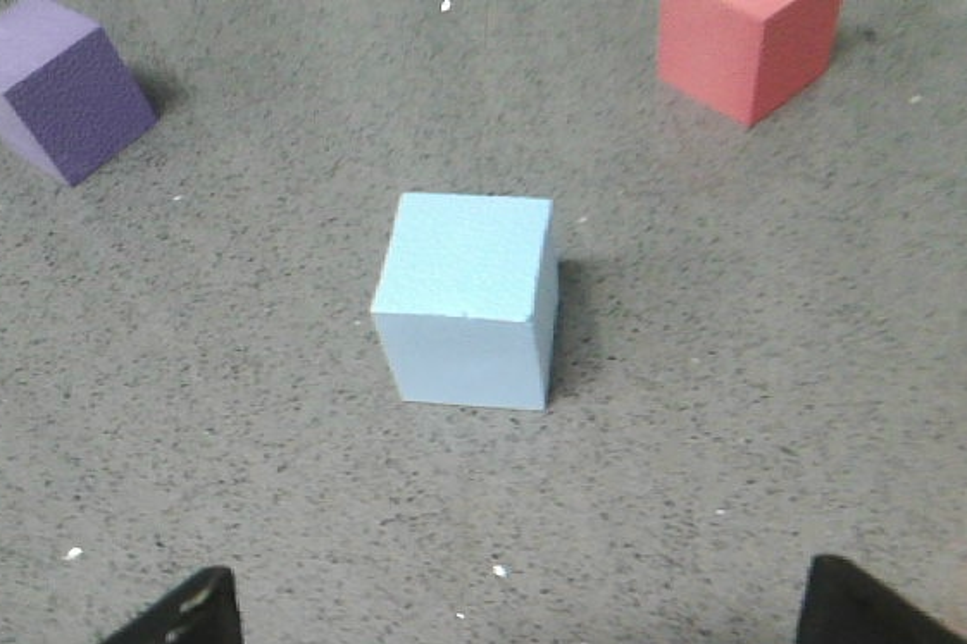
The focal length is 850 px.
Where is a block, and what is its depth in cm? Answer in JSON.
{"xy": [466, 293], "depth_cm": 30.2}
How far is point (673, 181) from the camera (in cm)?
40.4
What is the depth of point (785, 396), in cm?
33.5
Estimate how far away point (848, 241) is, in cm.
37.4
